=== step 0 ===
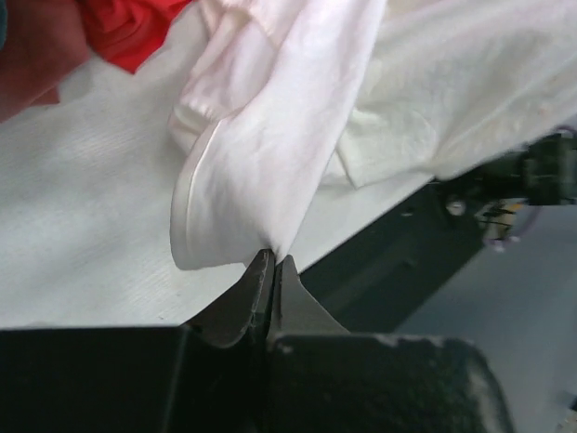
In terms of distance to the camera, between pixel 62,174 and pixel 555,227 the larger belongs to pixel 555,227.
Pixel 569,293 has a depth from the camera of 639 mm.
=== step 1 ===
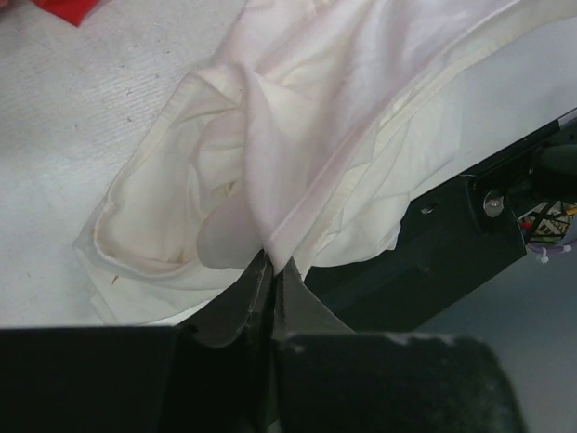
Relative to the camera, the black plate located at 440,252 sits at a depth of 394 mm.
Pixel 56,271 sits 277 mm from the camera.
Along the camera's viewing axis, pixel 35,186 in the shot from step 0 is 288 mm out.
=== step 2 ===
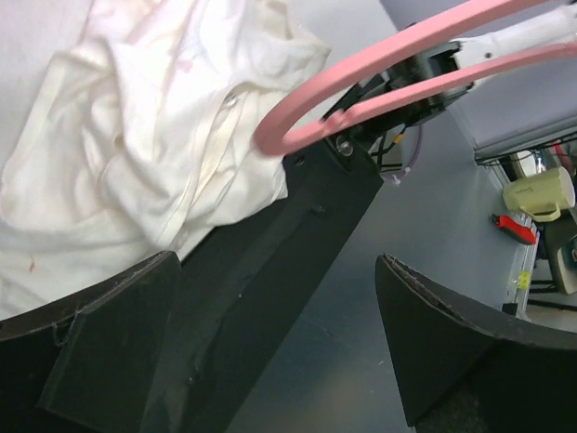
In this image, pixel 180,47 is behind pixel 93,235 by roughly 47 mm.
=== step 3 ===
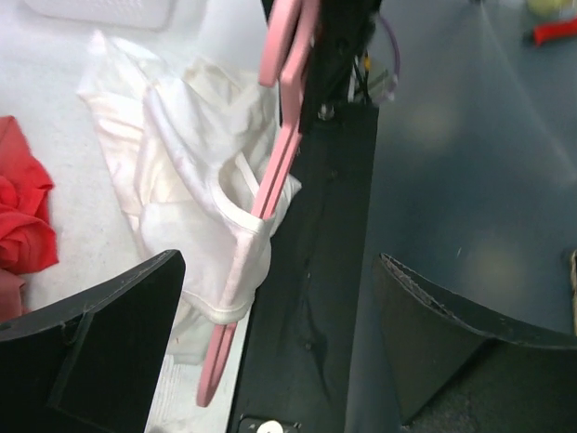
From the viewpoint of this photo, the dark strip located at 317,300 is 473 mm away.
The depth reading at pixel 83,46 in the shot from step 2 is 265 mm.
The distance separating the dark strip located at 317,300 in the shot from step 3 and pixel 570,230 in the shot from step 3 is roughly 416 mm.
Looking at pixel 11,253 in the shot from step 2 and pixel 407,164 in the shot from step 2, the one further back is pixel 407,164 in the shot from step 2.
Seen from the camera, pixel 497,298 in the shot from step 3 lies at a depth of 507 mm.
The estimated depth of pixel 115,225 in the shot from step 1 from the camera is 264 mm.
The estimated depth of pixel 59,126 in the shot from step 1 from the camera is 264 mm.
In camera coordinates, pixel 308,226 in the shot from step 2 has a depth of 438 mm.
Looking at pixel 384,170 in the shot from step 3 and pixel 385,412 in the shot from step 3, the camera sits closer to pixel 385,412 in the shot from step 3.
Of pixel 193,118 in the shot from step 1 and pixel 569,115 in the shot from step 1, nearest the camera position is pixel 193,118 in the shot from step 1.
